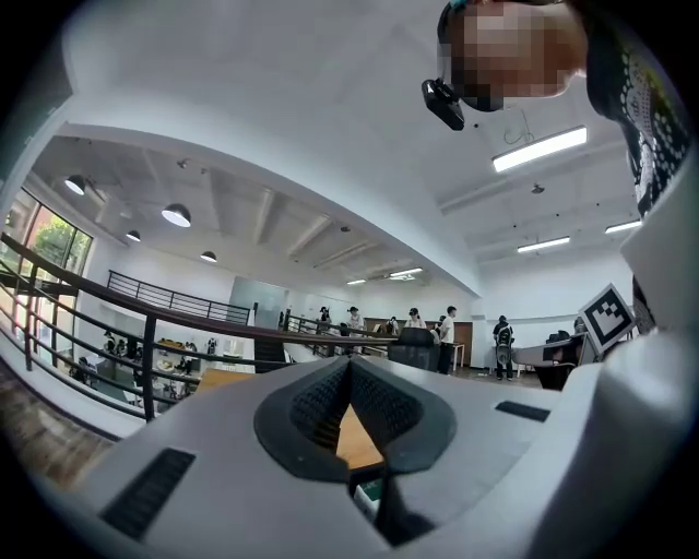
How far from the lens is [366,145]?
76.34 inches

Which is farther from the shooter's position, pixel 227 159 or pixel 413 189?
pixel 413 189

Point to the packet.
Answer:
(367, 498)

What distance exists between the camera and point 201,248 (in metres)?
4.504

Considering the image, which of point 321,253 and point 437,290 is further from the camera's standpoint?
point 321,253

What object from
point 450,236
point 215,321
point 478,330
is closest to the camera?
point 215,321

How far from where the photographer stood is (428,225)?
2.556 metres

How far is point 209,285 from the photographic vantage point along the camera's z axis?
4.679m

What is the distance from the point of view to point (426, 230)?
2.454m

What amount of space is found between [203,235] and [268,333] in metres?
6.000

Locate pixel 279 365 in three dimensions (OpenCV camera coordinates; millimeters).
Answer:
(-512, 651, 1071)

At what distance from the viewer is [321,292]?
19.400 ft

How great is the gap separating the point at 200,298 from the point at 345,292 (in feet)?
16.818

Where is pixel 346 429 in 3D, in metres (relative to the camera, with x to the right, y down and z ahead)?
(-0.008, 0.534, 0.451)

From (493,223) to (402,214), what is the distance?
269.7cm

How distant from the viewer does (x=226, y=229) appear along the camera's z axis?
505.7 cm

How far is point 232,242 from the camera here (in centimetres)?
513.6

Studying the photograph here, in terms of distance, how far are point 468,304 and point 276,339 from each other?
5429mm
